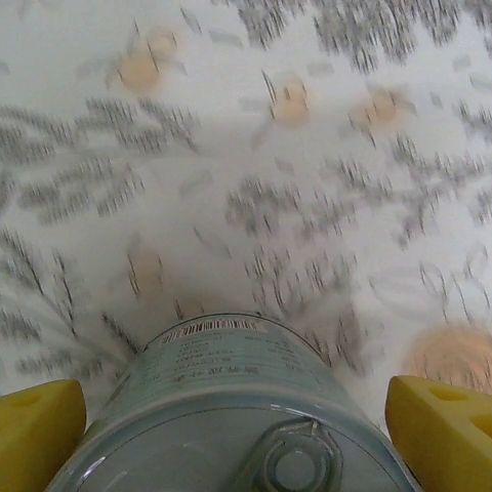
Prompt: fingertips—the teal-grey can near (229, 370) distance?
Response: Something like 2.7 centimetres.

